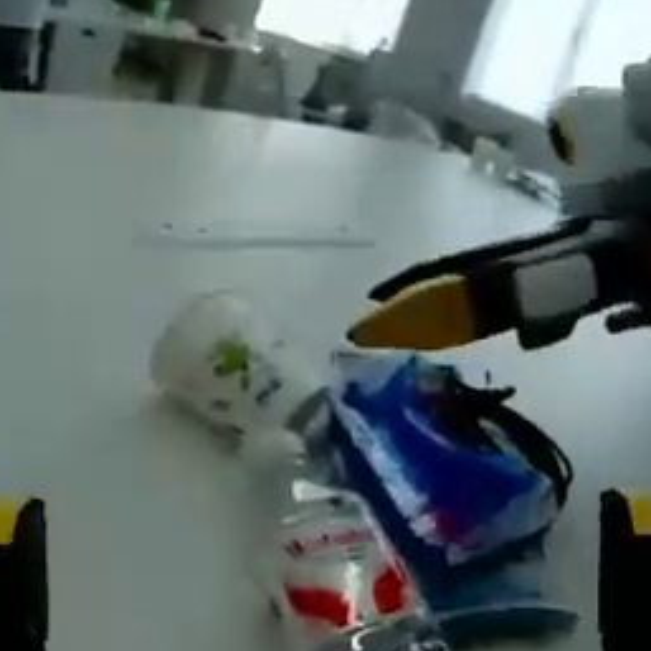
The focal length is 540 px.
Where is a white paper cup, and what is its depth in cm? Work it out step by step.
Location: (229, 366)
Endpoints: (175, 318), (286, 425)
Span in the image = sqrt((286 - 175)**2 + (425 - 318)**2) = 154 px
Physical span ~ 8.2 cm
Distance = focal length * physical span / span in the image = 540 * 8.2 / 154 = 28.8 cm
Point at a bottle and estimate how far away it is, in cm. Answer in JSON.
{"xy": [363, 637], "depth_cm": 15.3}
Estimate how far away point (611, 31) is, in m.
2.157
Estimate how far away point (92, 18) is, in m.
2.591
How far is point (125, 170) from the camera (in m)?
0.632
